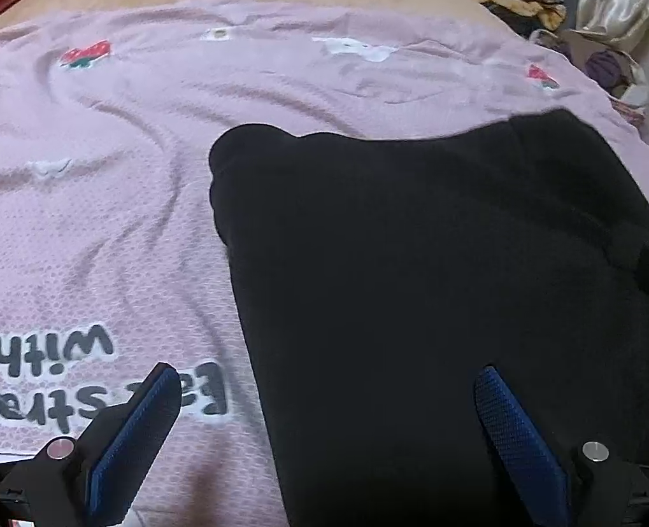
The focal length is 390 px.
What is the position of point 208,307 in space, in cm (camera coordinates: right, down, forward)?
(-5.6, 2.1, 18.3)

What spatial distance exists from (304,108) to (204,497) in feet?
0.881

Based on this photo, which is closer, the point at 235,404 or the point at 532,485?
the point at 532,485

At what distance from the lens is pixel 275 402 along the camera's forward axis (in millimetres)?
144

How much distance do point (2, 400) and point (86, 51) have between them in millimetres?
369

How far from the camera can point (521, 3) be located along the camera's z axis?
1209 mm

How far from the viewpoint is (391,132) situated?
11.53 inches

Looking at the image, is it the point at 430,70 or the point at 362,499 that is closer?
the point at 362,499

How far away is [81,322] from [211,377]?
0.237 ft

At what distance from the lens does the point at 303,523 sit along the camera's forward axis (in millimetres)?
118

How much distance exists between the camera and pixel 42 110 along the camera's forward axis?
0.815 ft

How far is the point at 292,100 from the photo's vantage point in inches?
11.47

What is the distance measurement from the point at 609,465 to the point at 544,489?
0.050ft

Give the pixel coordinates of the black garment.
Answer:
(423, 267)

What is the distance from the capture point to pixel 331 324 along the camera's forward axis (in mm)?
156

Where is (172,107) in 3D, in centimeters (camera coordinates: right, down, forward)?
(-11.7, -12.0, 26.8)

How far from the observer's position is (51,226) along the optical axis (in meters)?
0.188

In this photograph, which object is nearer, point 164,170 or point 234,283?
point 234,283
